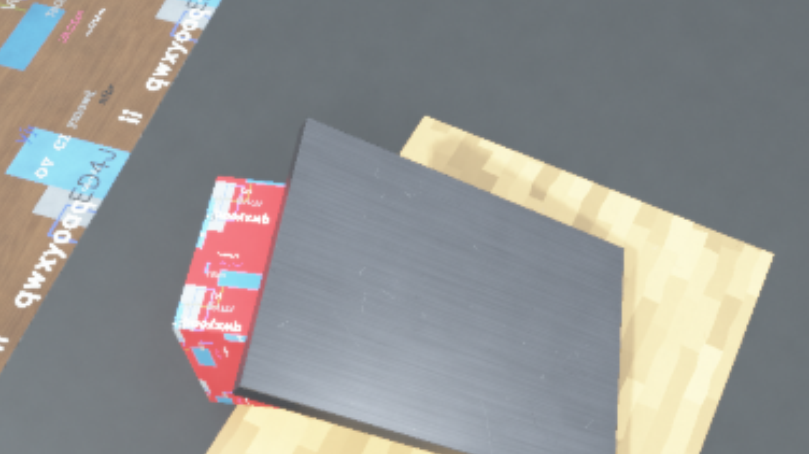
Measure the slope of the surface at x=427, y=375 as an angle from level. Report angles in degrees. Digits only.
28
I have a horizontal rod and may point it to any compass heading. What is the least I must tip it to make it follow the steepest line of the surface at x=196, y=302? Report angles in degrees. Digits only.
0
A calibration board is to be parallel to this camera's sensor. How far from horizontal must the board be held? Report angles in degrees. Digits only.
32
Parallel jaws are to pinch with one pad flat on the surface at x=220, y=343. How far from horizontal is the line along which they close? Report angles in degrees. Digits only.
1
